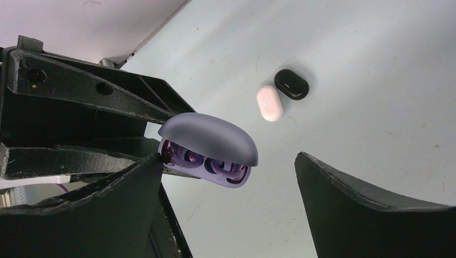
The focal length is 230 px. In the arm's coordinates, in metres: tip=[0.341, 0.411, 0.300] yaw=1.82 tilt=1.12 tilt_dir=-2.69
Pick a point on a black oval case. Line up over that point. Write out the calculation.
Black oval case: pixel (290, 83)
Going straight down, the gripper lands at: (229, 156)
Offset right in the image ≈ 0.007 m
Offset up in the image ≈ 0.145 m
Image right, in the arm's axes = (cos(yaw), sin(yaw)) = (cos(1.82), sin(1.82)) = (-0.247, 0.969)
Image up, in the arm's axes = (-sin(yaw), cos(yaw)) = (-0.969, -0.247)
Move = offset right × image right + offset up × image up = 0.007 × (-0.247, 0.969) + 0.145 × (-0.969, -0.247) = (-0.142, -0.029) m
Target = tip + move = (0.341, 0.411) + (-0.142, -0.029) = (0.199, 0.382) m
Distance to move = √((-0.142)² + (-0.029)²) = 0.145 m
Lined up to begin with (within 0.02 m)? 0.145 ≥ 0.02, so no
